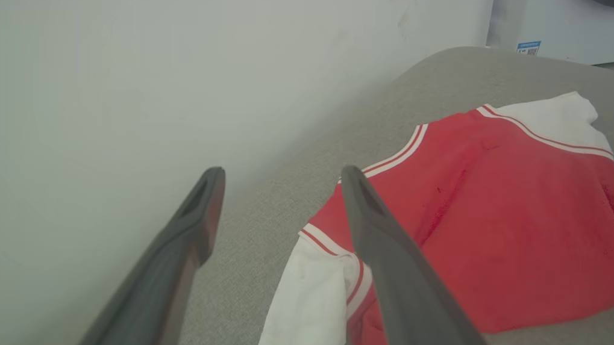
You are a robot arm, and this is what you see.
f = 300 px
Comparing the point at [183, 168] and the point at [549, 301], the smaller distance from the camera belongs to the point at [549, 301].
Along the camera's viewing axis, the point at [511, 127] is 0.37 m out.
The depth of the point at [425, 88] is 0.54 m.
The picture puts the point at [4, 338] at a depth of 0.42 m.
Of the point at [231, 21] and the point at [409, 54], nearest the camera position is the point at [231, 21].
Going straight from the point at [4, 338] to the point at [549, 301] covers 0.70 m.
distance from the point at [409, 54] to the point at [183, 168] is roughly 0.63 m
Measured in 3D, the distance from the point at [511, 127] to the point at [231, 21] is 0.42 m.
